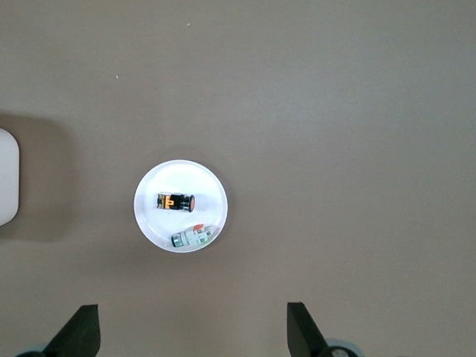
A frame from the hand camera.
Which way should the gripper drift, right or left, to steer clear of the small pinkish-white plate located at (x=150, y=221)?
Right.
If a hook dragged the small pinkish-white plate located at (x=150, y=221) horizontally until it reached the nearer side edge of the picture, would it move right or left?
Left.
